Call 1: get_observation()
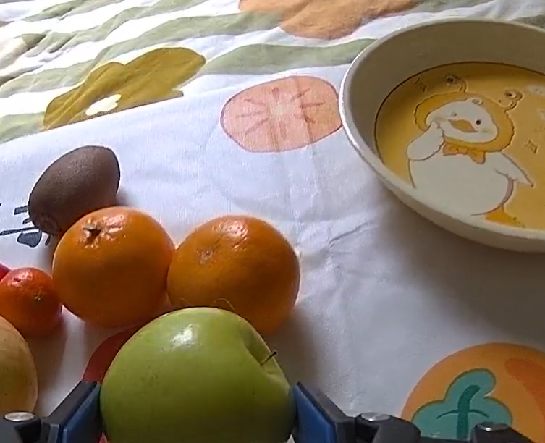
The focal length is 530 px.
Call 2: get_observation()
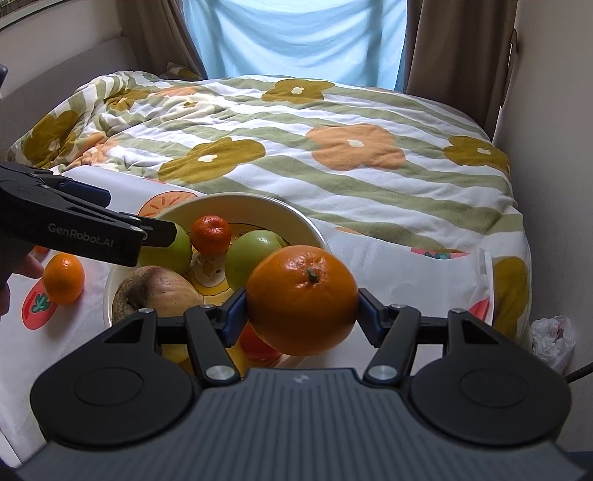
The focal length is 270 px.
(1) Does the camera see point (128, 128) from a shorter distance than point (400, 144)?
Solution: No.
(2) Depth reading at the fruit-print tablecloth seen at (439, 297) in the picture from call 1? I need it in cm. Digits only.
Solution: 24.3
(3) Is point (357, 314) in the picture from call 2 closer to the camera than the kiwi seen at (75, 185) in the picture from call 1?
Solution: Yes.
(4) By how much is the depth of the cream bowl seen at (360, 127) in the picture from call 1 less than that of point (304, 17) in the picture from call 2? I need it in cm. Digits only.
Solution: 84.6
